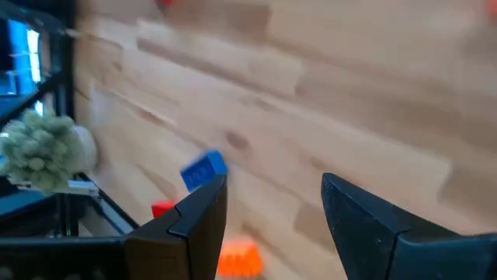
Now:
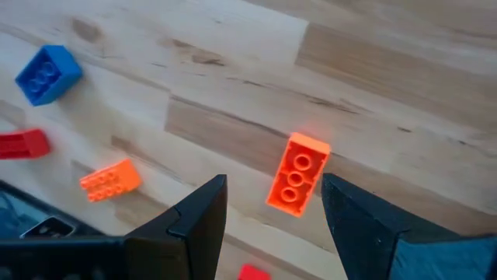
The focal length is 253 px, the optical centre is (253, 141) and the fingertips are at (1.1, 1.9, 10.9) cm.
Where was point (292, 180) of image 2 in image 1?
out of view
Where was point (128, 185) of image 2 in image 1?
[254, 270]
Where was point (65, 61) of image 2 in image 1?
[217, 163]
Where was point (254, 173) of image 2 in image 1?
out of view
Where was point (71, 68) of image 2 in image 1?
[221, 168]
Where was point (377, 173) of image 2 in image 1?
out of view
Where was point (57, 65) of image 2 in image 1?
[213, 166]
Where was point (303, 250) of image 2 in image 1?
out of view
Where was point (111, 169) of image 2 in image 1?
[239, 251]
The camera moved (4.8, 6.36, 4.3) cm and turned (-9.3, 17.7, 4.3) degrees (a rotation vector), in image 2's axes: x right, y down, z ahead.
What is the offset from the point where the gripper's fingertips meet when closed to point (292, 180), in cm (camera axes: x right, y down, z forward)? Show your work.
Match in image 1: out of view, so can't triangulate
Depth: about 20.9 cm
Right of the camera = (x - centre x) * depth / focal length = (292 - 253) * 20.9 / 253 = 3.2 cm
Down from the camera = (y - centre y) * depth / focal length = (180 - 141) * 20.9 / 253 = 3.2 cm
From the fingertips = (right, down, depth) - fingertips = (3.2, 3.2, 20.9) - (1.1, 1.9, 10.9) = (2.1, 1.3, 10.0) cm
Is that point where the fingertips would close? no
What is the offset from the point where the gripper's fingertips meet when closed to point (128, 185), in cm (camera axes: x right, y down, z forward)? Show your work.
Match in image 1: (254, 270)
Lens distortion: small
With the camera's turn undone = (254, 270) rotated by (9.3, -17.7, -4.3) degrees = (184, 228)
Parallax in x = 184 - 128 = 56 px
Pixels from centre = 184 - 253 = -69 px
Depth = (focal length * move right - pixels from centre * move ahead) / parallax = (253 * 4.8 - (-69) * 4.3) / 56 = (1214.4 - (-296.7)) / 56 = 1511.1 / 56 = 27.0 cm
Right of the camera: about -13.5 cm
Down from the camera: about 4.8 cm
From the fingertips = (right, down, depth) - fingertips = (-13.5, 4.8, 27.0) - (1.1, 1.9, 10.9) = (-14.6, 2.9, 16.1) cm
Is that point where the fingertips would close? no
